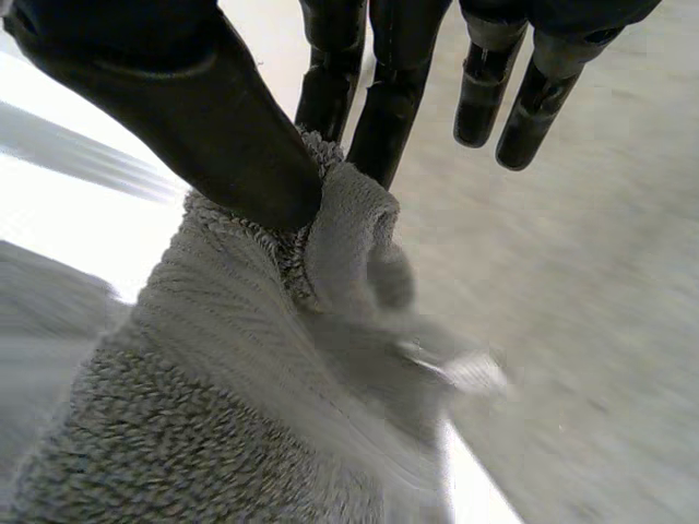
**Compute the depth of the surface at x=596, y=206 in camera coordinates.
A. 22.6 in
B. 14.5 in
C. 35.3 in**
A. 22.6 in

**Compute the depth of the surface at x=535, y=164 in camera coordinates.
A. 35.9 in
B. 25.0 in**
B. 25.0 in

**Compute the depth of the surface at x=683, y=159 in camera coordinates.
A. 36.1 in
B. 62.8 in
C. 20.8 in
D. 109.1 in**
C. 20.8 in

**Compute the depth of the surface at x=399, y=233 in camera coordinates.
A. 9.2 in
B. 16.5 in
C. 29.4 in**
C. 29.4 in

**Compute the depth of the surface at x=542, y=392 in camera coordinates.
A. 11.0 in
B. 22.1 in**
B. 22.1 in

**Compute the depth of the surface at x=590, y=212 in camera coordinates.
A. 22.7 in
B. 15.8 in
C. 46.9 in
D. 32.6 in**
A. 22.7 in

